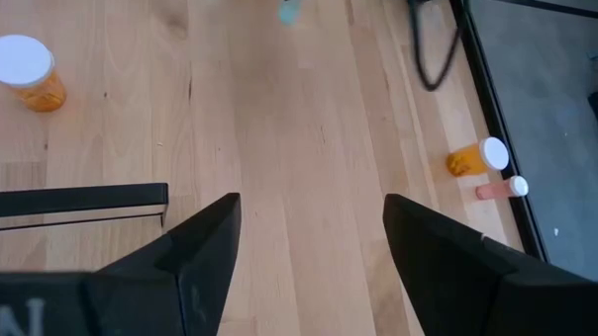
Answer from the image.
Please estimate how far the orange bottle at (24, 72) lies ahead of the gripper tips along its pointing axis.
Approx. 17.1 centimeters.
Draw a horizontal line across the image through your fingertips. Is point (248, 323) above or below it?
In the image, point (248, 323) is below the fingertips.
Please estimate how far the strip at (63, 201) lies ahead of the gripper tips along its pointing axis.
Approx. 3.5 centimeters.
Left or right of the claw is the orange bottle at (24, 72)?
Left, I think.
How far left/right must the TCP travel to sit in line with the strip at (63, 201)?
11.1 centimeters to the left, more or less.
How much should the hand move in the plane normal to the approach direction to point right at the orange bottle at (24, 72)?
Move 22.1 centimeters to the left and 3.0 centimeters up.
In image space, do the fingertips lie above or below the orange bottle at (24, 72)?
The fingertips appear below the orange bottle at (24, 72) in the picture.
